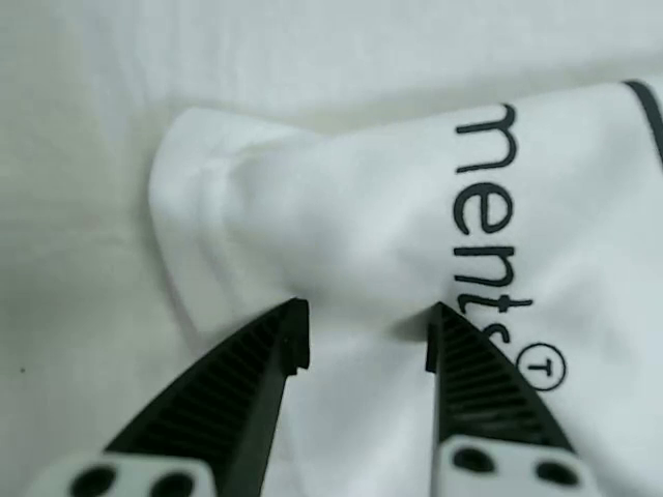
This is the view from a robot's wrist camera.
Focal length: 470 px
What's the distance to the spot at (107, 415) from the camera position in centimetres? No need to be exact. Write numbers in words.
fourteen centimetres
Distance of the spot at (68, 79) from the lens in centimetres? No need to be exact. Write numbers in words.
twelve centimetres
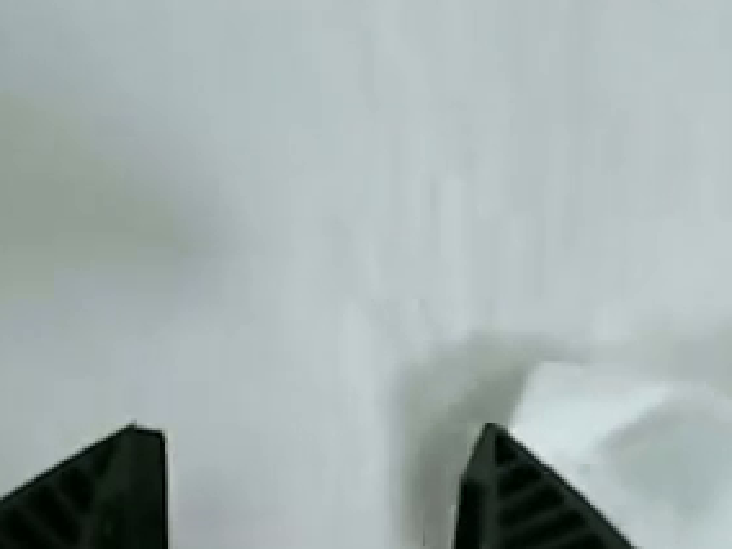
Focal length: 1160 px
What's the distance to the spot at (730, 434) from the camera position in centimetres? No need to be exact. Write numbers in words.
eighteen centimetres
Distance of the spot at (289, 274) from the lens in centimetres? No need to be exact. Write numbers in words.
eighteen centimetres
